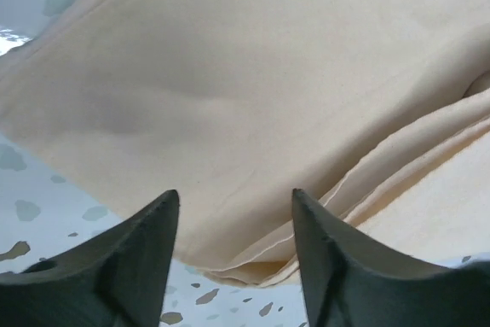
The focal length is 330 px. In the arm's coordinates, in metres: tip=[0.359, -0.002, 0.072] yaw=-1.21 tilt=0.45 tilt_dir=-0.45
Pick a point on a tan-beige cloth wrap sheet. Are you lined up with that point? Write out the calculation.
Tan-beige cloth wrap sheet: pixel (238, 67)
Where the gripper would land: (206, 131)
Error right in the picture: about 0.020 m
Error up in the picture: about 0.038 m
Picture right, in the arm's axes = (cos(yaw), sin(yaw)) = (cos(-1.21), sin(-1.21)) = (0.353, -0.936)
Picture up, in the arm's axes = (-sin(yaw), cos(yaw)) = (0.936, 0.353)
Move = error right * picture right + error up * picture up = 0.020 * (0.353, -0.936) + 0.038 * (0.936, 0.353) = (0.043, -0.005) m
New position = tip + move = (0.359, -0.002) + (0.043, -0.005) = (0.402, -0.007) m
Length of the move = sqrt(0.043^2 + (-0.005)^2) = 0.043 m
Lined up (within 0.02 m)? 0.043 >= 0.02, so no
